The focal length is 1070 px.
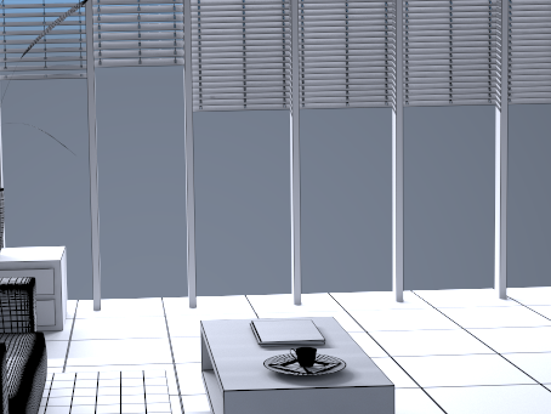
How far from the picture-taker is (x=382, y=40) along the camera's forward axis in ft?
24.4

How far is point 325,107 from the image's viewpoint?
744 centimetres

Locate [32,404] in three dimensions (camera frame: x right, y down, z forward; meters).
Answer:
(-1.01, 0.83, 4.40)

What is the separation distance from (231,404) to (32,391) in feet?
3.11

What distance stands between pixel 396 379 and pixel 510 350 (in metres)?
0.93

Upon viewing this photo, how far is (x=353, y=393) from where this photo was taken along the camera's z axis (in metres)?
4.12

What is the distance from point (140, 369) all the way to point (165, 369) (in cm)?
14

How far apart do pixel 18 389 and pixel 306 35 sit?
150 inches

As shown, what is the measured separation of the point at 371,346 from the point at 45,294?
2.03 m

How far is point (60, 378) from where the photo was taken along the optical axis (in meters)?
5.59

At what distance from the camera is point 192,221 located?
7286 millimetres

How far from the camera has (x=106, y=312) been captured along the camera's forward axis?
7.19 m

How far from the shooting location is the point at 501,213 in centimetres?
759

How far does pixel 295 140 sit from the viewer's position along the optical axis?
732 cm

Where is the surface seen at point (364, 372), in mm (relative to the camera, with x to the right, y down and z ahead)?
(347, 651, 4316)

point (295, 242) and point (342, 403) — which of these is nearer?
point (342, 403)

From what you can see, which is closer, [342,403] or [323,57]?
[342,403]

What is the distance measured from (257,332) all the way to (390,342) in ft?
5.60

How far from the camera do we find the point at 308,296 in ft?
25.3

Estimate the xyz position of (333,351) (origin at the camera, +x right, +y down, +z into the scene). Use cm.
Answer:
(24, 61, 464)

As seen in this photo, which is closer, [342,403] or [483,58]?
[342,403]
